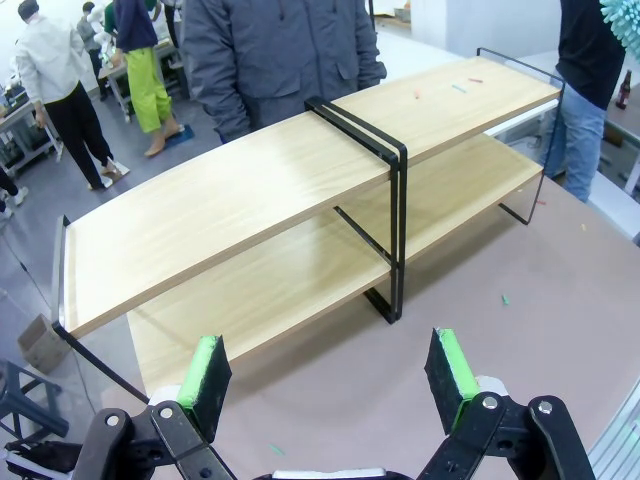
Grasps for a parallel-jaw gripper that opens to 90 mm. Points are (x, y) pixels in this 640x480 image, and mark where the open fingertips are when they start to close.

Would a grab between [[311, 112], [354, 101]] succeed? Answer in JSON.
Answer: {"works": false, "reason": "off_balance"}

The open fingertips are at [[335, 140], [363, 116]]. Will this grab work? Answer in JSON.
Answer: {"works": true}

